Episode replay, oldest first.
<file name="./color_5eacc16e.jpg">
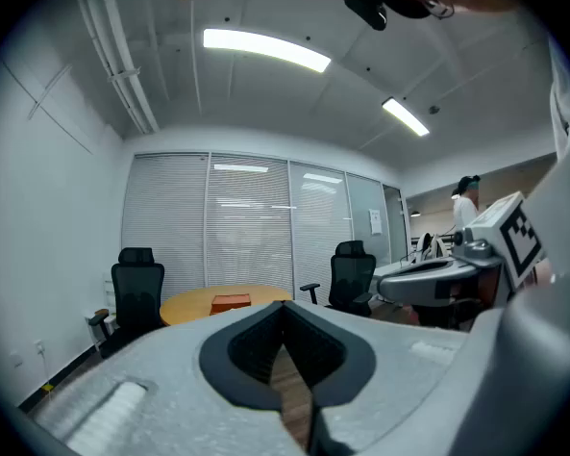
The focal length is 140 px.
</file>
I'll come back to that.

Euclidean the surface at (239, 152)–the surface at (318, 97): 5.9 feet
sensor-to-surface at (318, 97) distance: 6.8 feet
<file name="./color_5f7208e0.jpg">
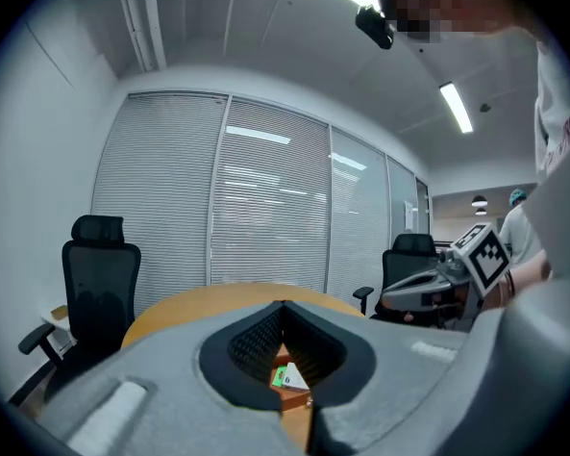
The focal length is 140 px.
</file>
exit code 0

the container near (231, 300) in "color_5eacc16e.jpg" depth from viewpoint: 2.8 feet
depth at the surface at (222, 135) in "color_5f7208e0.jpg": 3.5 feet
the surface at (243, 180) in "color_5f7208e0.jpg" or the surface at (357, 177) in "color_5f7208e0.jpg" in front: the surface at (243, 180) in "color_5f7208e0.jpg"
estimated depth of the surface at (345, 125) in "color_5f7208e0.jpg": 5.3 feet
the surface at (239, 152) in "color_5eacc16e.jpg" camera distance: 6.0 feet
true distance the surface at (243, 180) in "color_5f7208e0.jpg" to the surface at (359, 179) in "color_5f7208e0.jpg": 4.4 feet
